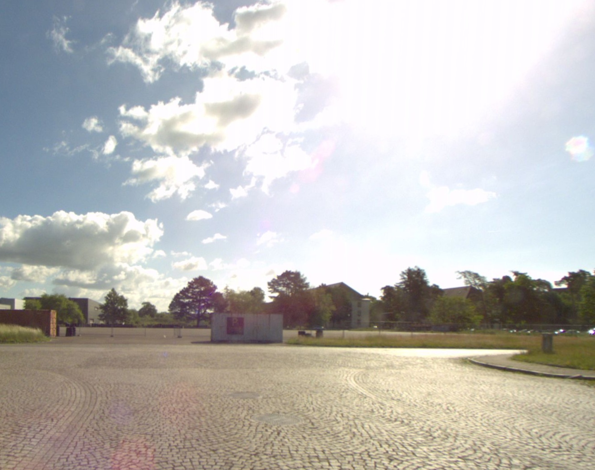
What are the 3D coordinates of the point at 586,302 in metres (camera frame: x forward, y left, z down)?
(75.99, -42.24, 11.52)

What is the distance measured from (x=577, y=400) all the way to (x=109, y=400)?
9.98 meters

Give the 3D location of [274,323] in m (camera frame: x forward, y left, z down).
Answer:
(35.95, 2.13, 7.59)

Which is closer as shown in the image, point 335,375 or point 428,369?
point 335,375

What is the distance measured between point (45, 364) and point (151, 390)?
6.86 metres

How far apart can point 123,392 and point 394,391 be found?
6.49 metres

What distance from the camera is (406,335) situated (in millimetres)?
40670

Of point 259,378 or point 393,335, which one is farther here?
point 393,335

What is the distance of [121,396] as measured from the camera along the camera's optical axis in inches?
309

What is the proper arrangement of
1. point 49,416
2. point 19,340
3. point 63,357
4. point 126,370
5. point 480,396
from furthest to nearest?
point 19,340
point 63,357
point 126,370
point 480,396
point 49,416

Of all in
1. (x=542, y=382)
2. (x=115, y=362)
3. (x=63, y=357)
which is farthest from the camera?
(x=63, y=357)

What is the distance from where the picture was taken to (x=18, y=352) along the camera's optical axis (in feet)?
56.0

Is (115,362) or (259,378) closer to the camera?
(259,378)

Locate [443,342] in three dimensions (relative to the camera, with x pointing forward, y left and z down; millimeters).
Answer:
(36555, -11293, 8922)

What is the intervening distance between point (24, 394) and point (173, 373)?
5121 millimetres

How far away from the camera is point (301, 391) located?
31.2 ft

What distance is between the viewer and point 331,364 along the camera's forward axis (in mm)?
16174

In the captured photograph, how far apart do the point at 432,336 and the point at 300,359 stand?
2500 centimetres

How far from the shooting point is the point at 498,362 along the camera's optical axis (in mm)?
19155

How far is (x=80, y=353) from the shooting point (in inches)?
706

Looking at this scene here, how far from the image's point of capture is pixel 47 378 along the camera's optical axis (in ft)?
31.5

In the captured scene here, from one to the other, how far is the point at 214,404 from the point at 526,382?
9.38 m

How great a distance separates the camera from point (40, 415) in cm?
581
